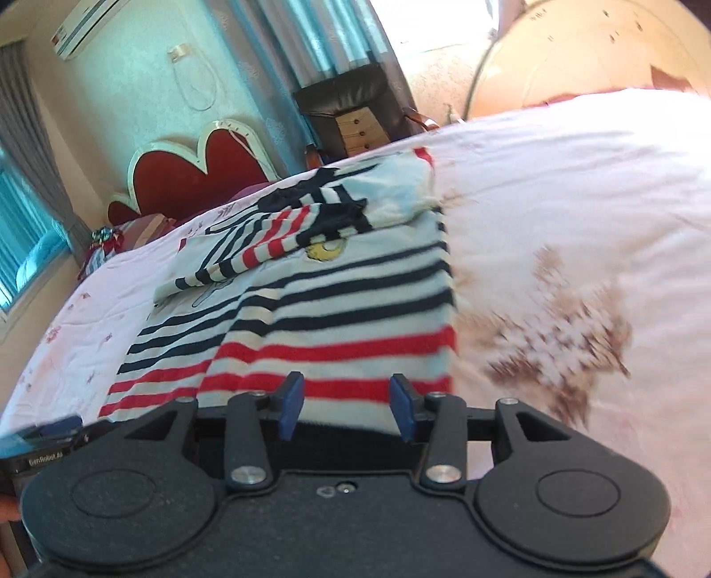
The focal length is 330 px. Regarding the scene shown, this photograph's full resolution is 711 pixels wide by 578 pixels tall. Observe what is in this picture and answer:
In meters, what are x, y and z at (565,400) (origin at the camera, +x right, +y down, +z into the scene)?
(0.128, 0.058, 0.159)

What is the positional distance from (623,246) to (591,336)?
10.7 centimetres

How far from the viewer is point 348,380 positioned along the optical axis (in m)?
0.230

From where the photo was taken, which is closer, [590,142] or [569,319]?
[569,319]

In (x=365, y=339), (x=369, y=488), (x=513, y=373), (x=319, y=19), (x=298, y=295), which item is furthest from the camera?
(x=319, y=19)

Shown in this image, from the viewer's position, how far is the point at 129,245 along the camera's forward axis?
1.522 m

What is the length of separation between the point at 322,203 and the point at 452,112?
1.485 metres

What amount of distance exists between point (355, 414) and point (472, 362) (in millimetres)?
85

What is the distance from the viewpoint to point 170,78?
1393 mm

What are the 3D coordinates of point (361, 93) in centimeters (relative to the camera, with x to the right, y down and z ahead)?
(5.7, -95.2, 128.8)

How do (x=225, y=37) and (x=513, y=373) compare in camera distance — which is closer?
(x=513, y=373)

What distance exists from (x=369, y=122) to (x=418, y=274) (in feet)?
4.378

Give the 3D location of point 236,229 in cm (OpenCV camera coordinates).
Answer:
(-18.5, -12.1, 51.1)

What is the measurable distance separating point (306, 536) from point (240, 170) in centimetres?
199.2

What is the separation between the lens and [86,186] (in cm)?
182.2

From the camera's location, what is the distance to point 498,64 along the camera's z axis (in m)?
1.228

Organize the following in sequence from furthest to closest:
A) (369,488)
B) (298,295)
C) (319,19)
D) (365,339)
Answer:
(319,19) > (298,295) > (365,339) > (369,488)

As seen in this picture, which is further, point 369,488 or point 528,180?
point 528,180

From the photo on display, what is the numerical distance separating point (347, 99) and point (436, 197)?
122.8 centimetres

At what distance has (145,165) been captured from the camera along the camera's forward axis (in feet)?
5.624

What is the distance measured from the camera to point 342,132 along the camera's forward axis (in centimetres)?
136.4

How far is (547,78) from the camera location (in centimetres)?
120.1

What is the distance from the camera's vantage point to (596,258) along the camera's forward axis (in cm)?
21.4
